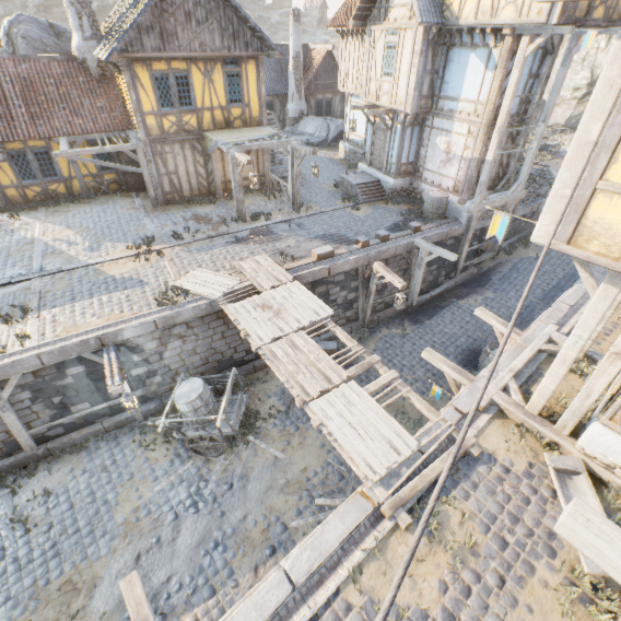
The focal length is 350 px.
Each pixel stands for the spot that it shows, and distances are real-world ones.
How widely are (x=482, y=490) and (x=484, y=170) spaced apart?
12.2 metres

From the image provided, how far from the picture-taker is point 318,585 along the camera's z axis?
17.6ft

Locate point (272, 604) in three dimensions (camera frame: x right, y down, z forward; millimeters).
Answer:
(-539, 4165, 5077)

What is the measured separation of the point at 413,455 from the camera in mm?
6839

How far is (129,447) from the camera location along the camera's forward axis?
10.6m

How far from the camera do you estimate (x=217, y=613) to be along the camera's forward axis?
25.1 ft

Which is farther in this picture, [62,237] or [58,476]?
[62,237]

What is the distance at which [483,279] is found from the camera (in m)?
17.0

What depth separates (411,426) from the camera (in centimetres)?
1113

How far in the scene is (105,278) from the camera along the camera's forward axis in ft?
38.8

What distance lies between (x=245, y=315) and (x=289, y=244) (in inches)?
193

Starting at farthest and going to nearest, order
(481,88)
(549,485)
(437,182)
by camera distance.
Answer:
1. (437,182)
2. (481,88)
3. (549,485)

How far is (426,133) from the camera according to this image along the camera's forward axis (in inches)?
625

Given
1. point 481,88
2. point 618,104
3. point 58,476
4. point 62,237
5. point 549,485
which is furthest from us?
point 62,237

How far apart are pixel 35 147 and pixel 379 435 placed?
18991mm

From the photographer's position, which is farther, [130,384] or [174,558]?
[130,384]

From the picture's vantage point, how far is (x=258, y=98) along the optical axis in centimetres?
1628

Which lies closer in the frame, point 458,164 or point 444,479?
point 444,479

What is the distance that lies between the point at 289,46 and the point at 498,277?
24.6 metres

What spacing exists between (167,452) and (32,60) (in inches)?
713

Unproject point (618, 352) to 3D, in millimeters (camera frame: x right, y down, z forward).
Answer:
(5031, 678, 5743)

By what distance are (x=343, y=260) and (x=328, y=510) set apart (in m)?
7.88

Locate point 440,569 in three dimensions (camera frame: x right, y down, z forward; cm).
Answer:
(201, 401, 554)
